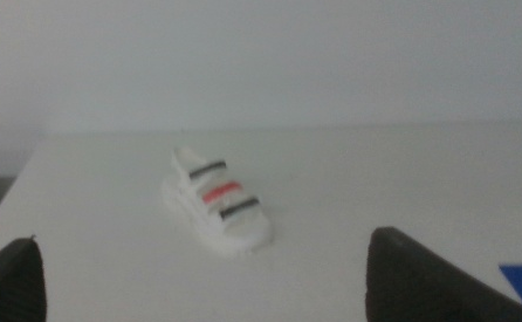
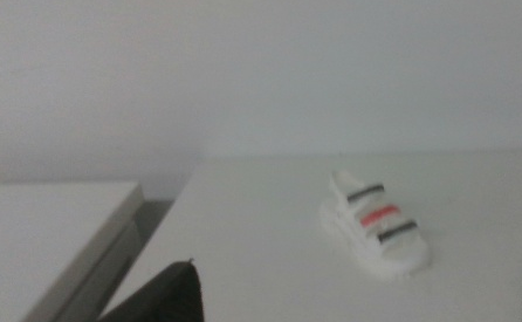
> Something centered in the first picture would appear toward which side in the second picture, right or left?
Right.
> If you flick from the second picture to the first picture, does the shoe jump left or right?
Left.
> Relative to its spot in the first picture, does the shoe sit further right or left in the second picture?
Right.
